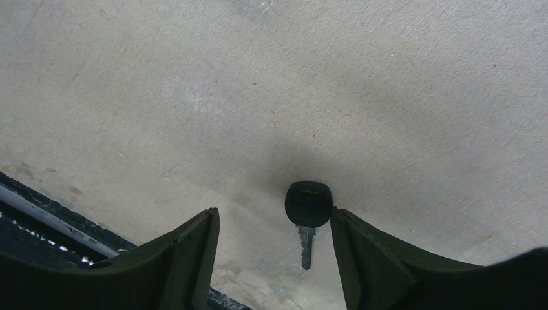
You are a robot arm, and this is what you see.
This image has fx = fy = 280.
Q: If I wanted my jaws lined up with the key at x=307, y=232, how far would I slide sideways, in meters?
A: Right by 0.018 m
